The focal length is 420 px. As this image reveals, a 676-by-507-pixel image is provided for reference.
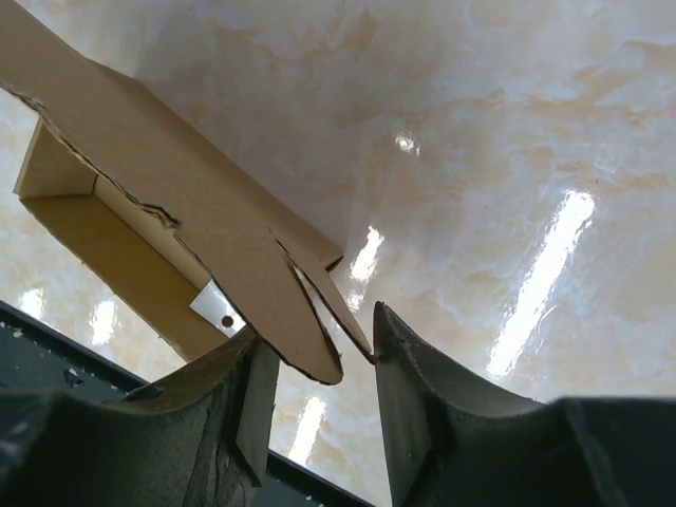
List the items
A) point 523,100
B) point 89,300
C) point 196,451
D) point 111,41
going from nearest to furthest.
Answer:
point 196,451, point 523,100, point 111,41, point 89,300

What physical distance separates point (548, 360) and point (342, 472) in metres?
0.157

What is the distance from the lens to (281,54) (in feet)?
0.769

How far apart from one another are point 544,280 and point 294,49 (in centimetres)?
18.6

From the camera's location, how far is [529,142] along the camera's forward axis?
0.205 metres

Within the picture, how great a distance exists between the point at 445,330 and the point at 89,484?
221 millimetres

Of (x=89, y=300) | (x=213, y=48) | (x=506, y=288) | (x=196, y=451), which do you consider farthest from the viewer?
(x=89, y=300)

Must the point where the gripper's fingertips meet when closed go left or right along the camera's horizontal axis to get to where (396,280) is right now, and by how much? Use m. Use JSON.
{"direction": "right", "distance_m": 0.038}

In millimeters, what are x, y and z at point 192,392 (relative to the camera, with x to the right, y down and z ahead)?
(-26, 24, 74)

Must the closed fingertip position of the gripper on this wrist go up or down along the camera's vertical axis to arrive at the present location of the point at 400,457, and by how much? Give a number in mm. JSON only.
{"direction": "down", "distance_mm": 24}

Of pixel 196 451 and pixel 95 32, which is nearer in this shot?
pixel 196 451

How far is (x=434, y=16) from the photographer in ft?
0.676

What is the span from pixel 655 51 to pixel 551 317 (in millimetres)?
132

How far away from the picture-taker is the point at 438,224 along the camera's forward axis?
0.746ft

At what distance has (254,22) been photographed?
235 millimetres

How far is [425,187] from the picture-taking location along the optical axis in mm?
226

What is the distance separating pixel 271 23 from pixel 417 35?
83mm

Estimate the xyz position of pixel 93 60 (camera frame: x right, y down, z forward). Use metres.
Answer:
(-0.164, -0.132, 0.274)

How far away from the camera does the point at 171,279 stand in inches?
10.87

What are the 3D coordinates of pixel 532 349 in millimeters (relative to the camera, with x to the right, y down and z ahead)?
(107, 51, 226)

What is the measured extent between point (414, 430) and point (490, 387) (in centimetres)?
1.7

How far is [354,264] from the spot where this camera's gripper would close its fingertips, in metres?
0.101

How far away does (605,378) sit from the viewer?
8.56 inches

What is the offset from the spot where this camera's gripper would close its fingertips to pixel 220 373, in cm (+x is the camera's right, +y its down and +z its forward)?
(-2.1, 0.4, -6.4)

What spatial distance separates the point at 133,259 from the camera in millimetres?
271

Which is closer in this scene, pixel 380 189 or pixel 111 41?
pixel 380 189

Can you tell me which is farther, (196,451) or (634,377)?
(634,377)
